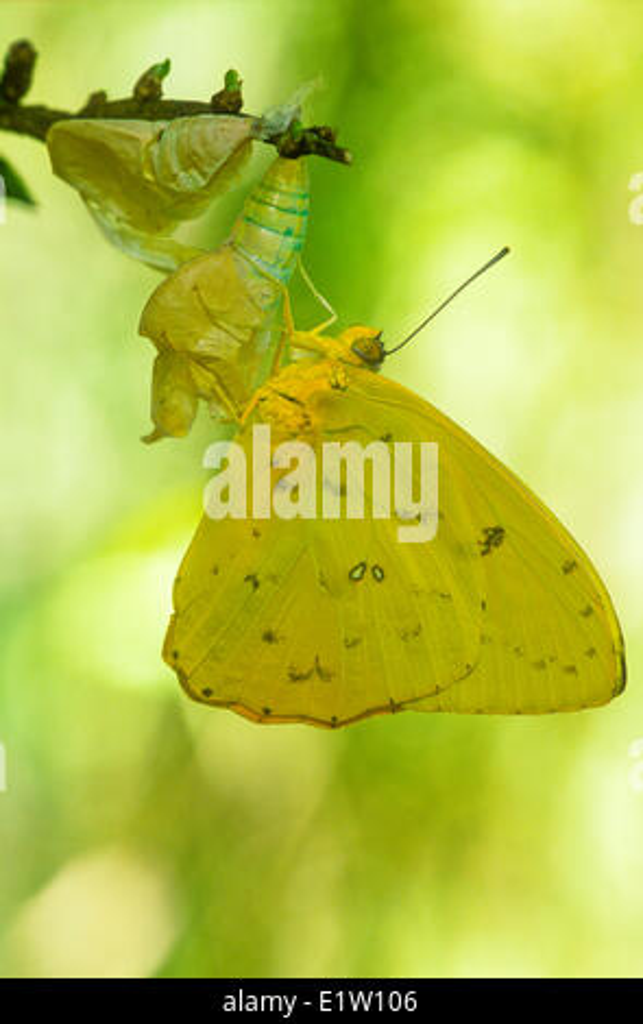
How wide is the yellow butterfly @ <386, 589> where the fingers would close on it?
4.0 centimetres
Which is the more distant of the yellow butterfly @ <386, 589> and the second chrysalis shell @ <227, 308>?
The yellow butterfly
